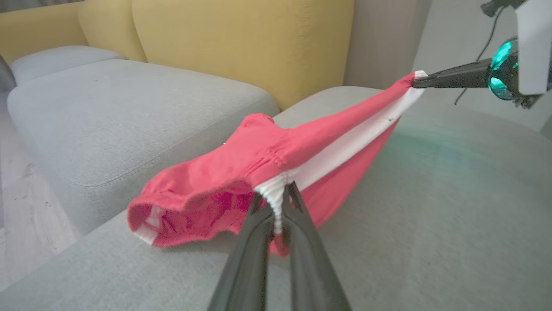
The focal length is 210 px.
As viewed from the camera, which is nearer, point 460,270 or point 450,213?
point 460,270

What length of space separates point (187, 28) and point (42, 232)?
35.32 inches

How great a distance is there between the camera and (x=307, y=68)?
2.041ft

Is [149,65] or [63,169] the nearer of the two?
[63,169]

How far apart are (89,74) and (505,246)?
1.203 meters

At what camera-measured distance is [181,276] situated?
175 millimetres

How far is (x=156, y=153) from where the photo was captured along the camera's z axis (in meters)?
0.408

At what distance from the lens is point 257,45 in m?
0.647

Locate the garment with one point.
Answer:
(203,189)

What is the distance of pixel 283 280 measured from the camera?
0.166 m

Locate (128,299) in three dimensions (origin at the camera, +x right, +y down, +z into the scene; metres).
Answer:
(-0.118, 0.107, 0.162)

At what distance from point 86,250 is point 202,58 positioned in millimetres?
843

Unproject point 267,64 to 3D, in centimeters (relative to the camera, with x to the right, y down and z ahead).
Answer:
(-2.8, -31.6, 65.7)

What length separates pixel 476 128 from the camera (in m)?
0.368

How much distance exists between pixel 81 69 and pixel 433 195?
1.310 metres

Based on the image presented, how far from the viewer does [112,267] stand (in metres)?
0.184

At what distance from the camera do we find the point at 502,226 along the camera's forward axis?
20.9 cm

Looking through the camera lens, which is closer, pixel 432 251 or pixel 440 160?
pixel 432 251
